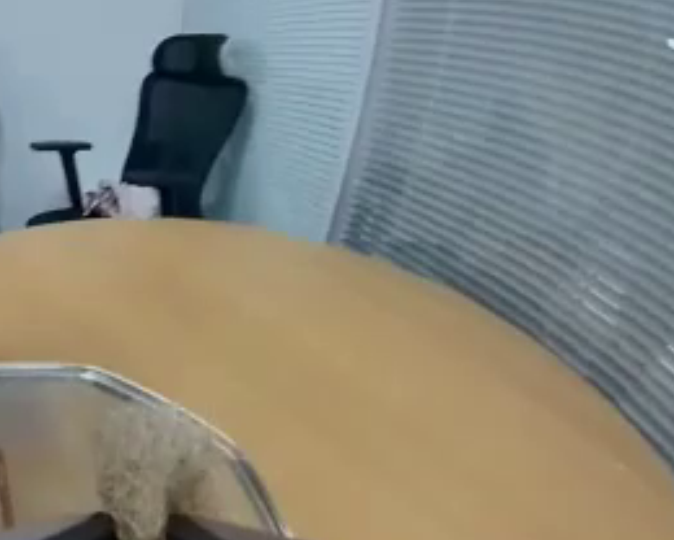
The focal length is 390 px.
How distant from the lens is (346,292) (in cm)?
56.5

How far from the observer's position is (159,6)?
1.487 metres

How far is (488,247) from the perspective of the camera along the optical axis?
780 mm

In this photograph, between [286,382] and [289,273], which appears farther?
[289,273]

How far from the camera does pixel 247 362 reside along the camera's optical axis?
1.095ft

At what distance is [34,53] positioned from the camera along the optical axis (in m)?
1.237

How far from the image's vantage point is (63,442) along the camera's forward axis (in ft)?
0.584

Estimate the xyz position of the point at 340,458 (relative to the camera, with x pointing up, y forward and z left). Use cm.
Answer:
(-13.1, 27.4, -1.0)

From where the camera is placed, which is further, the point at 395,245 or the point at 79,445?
the point at 395,245

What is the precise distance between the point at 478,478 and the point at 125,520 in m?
0.310

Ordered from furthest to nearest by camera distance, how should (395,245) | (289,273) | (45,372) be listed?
(395,245) > (289,273) > (45,372)

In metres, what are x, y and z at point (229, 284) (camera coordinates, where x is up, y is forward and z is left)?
(-0.016, 0.463, 0.125)

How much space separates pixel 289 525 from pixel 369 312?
0.342 metres

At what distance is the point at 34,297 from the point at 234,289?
22.8cm

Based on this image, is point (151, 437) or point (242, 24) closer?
point (151, 437)

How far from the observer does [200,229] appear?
1.999 feet

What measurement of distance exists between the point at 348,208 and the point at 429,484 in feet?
2.650

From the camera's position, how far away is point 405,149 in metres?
0.905

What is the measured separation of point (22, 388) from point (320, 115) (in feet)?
3.340

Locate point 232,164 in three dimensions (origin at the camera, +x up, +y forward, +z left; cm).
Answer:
(38.4, 138.7, 35.2)

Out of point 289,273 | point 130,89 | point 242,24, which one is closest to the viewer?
point 289,273

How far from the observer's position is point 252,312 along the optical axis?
1.368 ft

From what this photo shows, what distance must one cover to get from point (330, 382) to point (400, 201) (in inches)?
24.95
